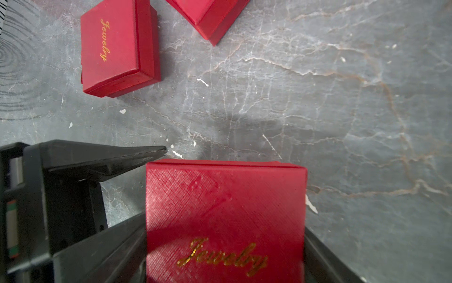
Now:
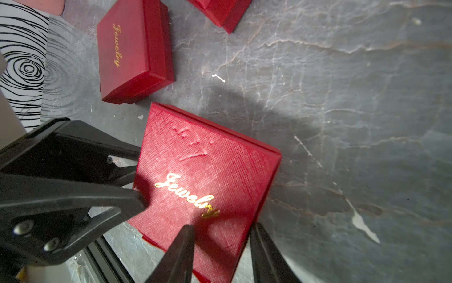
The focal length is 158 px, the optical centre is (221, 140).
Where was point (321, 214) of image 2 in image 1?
hidden
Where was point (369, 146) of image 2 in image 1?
[313, 143]
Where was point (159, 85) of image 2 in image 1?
[146, 82]
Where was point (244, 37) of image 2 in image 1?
[226, 51]
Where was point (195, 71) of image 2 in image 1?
[181, 74]
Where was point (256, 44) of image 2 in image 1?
[236, 58]
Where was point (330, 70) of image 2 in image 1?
[289, 86]
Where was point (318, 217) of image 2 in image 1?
hidden
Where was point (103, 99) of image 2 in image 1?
[85, 90]
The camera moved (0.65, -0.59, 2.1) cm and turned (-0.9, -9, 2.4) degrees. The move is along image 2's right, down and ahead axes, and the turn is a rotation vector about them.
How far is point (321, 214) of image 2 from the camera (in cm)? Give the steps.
Same point in image 1: hidden, so can't triangulate
Estimated depth ≈ 9.8 cm
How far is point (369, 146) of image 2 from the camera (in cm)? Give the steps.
Same point in image 1: (313, 143)
Lens distortion: small
Without the rotation = (313, 143) rotated by (0.9, 9, -2.4) degrees = (350, 136)
Shift in x = 350 - 369 = -19 px
Pixels from centre = 350 - 221 = 129 px
Depth = (focal length × move right - pixels from centre × move ahead) / shift = (158 × 0.65 - 129 × 2.1) / (-19) = (102.7 - 270.9) / (-19) = -168.2 / (-19) = 8.9 cm
